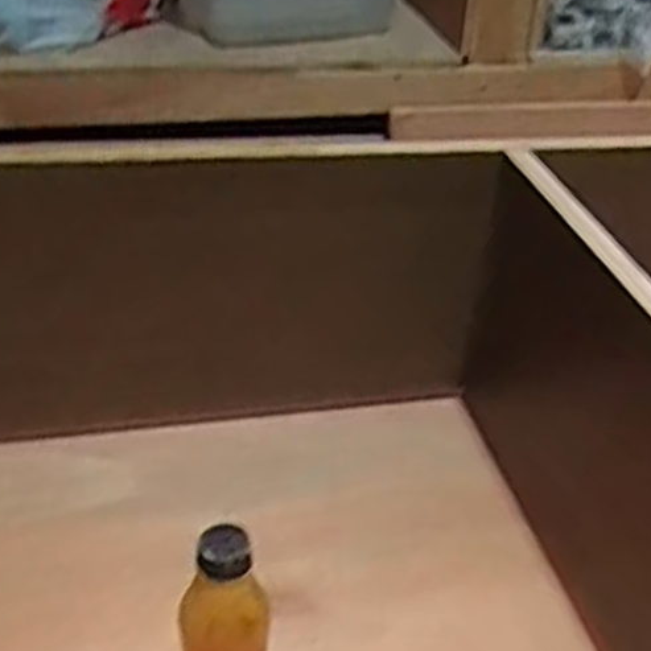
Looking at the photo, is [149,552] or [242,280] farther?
[242,280]

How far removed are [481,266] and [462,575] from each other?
26.7cm

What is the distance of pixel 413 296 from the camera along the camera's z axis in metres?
0.913

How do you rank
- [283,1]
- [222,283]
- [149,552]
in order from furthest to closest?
[283,1] > [222,283] > [149,552]

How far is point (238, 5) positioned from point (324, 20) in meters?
0.127

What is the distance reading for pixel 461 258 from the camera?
89.3cm

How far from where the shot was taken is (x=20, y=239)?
2.617 ft

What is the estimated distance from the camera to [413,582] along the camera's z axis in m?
0.778

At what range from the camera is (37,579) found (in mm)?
785

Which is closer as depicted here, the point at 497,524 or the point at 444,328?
the point at 497,524

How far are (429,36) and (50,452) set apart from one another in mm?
795

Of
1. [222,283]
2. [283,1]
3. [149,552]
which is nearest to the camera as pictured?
[149,552]

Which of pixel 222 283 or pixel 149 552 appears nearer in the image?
pixel 149 552

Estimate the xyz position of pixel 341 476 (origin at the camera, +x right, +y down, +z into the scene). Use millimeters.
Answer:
(14, 132, 894)

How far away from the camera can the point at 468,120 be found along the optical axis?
1.377 metres

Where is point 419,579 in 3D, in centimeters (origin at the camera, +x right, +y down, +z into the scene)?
(7.2, 19.6, 78.2)

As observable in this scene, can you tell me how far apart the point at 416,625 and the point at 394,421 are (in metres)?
0.237

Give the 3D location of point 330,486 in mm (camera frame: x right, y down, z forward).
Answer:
(5, 140, 882)

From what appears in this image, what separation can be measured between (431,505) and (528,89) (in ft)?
2.409

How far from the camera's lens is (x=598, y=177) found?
0.907 metres

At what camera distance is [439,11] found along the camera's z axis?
1489 millimetres

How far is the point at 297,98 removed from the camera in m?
1.313

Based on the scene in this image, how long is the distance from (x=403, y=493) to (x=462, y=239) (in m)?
0.226
